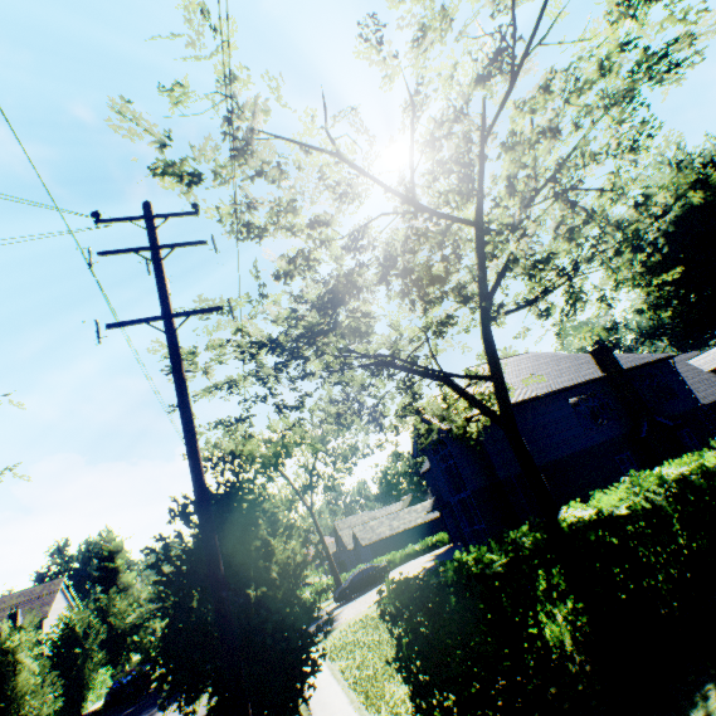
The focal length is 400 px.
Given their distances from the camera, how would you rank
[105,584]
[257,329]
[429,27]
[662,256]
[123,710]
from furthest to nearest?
1. [662,256]
2. [105,584]
3. [123,710]
4. [257,329]
5. [429,27]

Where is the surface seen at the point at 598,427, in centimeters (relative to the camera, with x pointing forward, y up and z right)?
(2252, -391, 1349)

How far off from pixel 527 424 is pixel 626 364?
909 cm

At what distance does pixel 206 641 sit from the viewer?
25.3ft

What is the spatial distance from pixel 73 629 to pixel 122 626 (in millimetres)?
6530

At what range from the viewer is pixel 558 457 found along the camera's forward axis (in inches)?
832

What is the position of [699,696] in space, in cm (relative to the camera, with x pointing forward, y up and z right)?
(623, -532, 536)

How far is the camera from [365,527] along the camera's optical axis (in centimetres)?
4962

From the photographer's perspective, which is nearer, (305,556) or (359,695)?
(305,556)

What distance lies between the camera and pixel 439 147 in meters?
8.77

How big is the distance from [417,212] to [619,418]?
20.7m

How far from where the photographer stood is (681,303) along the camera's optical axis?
50.7 metres

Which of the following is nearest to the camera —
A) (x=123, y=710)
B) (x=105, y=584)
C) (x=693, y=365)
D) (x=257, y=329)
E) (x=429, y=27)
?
(x=429, y=27)

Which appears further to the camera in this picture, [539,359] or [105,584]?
[105,584]

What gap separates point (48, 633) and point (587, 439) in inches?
1302

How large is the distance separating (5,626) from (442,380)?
891 inches

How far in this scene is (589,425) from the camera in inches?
1282

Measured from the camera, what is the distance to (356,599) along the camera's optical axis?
29813mm

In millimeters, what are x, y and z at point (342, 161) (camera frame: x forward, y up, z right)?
(8719, 4202, -317)

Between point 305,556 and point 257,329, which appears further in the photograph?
point 257,329

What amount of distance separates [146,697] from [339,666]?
1765cm

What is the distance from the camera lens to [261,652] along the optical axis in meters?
7.26

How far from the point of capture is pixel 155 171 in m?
8.83
